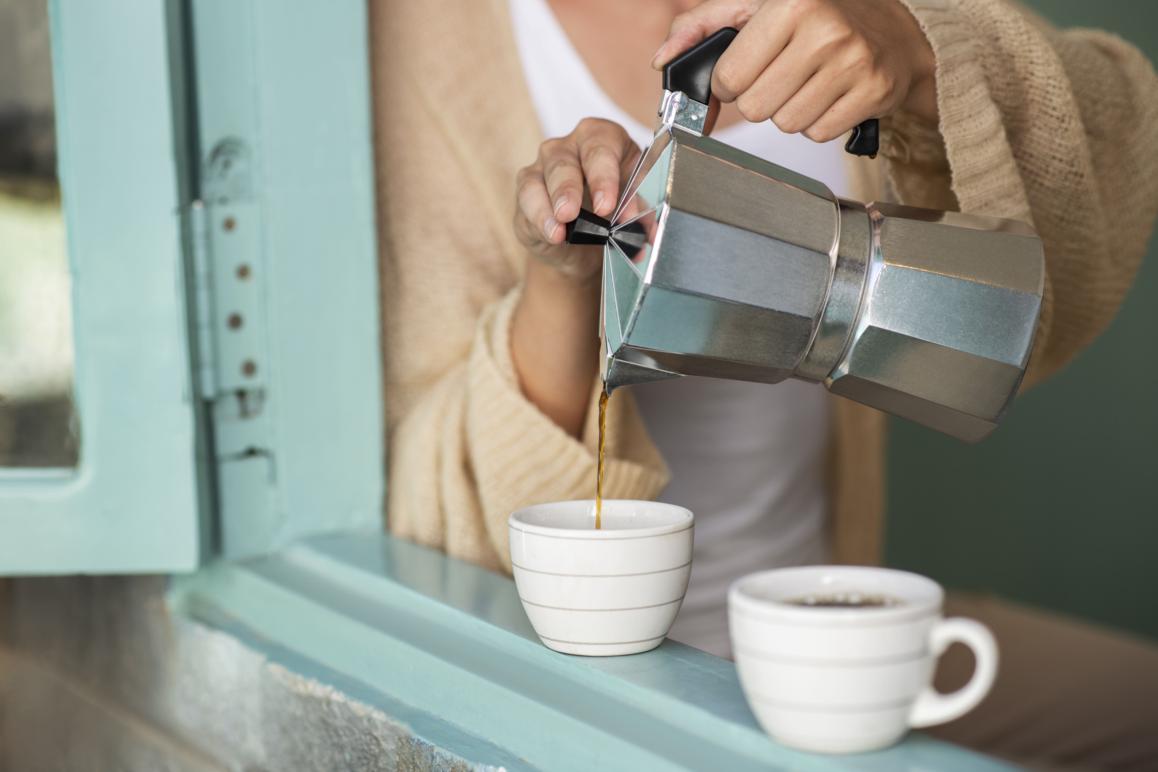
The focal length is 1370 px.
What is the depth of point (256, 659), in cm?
85.0
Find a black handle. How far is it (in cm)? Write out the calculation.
Location: (701, 84)
Endpoints: (673, 59), (879, 145)
Size in the image = sqrt((879 - 673)**2 + (145 - 59)**2) = 223 px
Physical size ~ 10.7 cm
Distance from the camera = focal length * physical size / size in the image = 1370 * 10.7 / 223 = 65.7 cm
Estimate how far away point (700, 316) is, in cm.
61.6
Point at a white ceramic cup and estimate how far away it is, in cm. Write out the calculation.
Location: (849, 656)
Endpoints: (733, 640), (995, 675)
Size in the image = sqrt((995 - 733)**2 + (675 - 640)**2) = 264 px
Physical size ~ 11.0 cm
Distance from the camera = focal length * physical size / size in the image = 1370 * 11.0 / 264 = 57.1 cm
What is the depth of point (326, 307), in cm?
94.7
